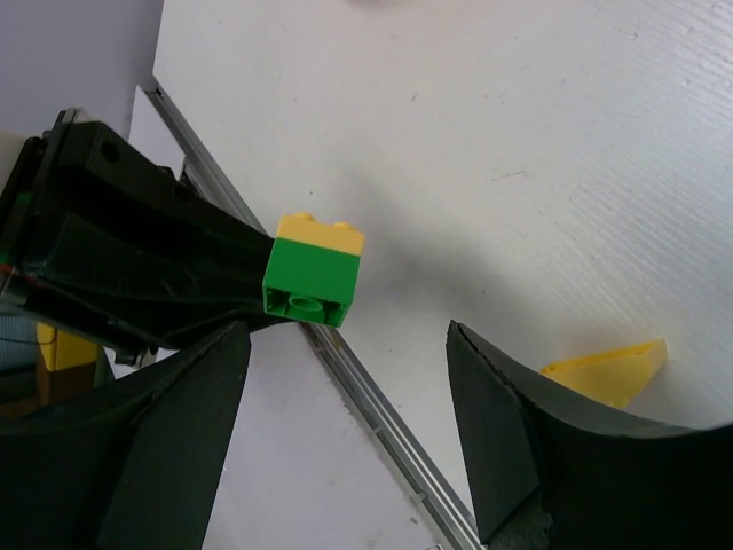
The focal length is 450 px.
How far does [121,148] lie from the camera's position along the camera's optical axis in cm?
17.1

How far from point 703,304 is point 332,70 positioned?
12.18 inches

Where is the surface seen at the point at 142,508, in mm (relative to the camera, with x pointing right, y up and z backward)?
(-40, -40, -79)

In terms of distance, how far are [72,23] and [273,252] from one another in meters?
0.634

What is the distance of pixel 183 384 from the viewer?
3.77 inches

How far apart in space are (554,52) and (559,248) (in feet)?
0.353

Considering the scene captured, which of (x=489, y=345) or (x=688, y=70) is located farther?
(x=688, y=70)

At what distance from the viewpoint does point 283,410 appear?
49.0 centimetres

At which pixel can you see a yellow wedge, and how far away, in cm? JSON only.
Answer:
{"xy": [607, 372], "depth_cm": 21.6}

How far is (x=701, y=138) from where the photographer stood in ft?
0.667

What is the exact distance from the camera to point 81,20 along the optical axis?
1.903 feet

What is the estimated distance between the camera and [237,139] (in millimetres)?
492

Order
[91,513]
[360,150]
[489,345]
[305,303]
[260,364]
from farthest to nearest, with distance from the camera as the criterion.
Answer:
[260,364] → [360,150] → [305,303] → [489,345] → [91,513]

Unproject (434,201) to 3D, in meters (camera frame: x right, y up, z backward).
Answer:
(0.047, 0.056, -0.314)

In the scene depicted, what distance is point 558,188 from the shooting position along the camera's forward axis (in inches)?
9.93

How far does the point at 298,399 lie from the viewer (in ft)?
1.520

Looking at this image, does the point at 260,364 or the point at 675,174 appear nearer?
the point at 675,174

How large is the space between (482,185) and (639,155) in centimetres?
9.0
